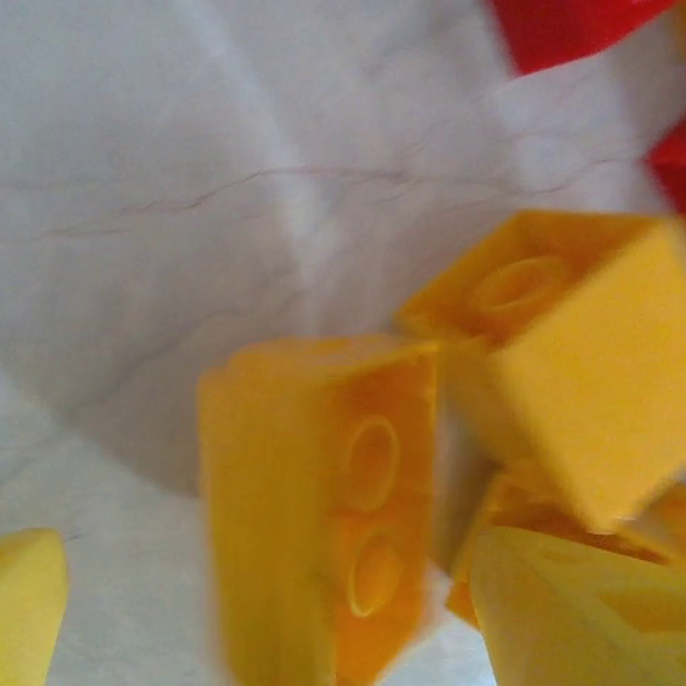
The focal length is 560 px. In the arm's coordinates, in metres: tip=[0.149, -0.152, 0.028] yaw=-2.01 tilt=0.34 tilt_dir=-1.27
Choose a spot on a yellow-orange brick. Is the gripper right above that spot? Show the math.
Yellow-orange brick: at (315, 500)
Spot straight below the gripper: (247, 511)
Gap right in the image ≈ 0.001 m
Gap up in the image ≈ 0.019 m
Image right, in the arm's axes = (cos(yaw), sin(yaw)) = (cos(-2.01), sin(-2.01)) = (-0.425, -0.905)
Image up, in the arm's axes = (-sin(yaw), cos(yaw)) = (0.905, -0.425)
Move = gap right × image right + gap up × image up = 0.001 × (-0.425, -0.905) + 0.019 × (0.905, -0.425) = (0.017, -0.009) m
Goal = tip + move = (0.149, -0.152) + (0.017, -0.009) = (0.166, -0.161) m
Distance to move = √(0.017² + (-0.009)²) = 0.019 m
Lined up (within 0.02 m)? 0.019 < 0.02, so yes
